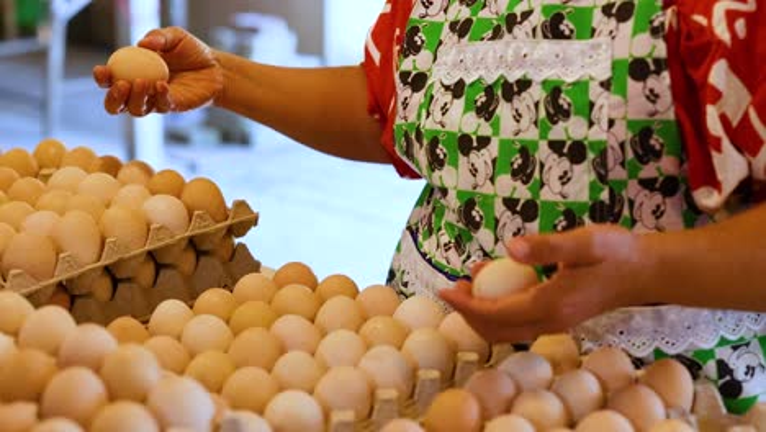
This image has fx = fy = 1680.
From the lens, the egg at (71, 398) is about 1.17 meters away.
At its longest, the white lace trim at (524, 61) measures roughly 0.15 meters.
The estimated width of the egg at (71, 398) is 0.05 meters.
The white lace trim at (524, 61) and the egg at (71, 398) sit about 0.50 meters from each other.
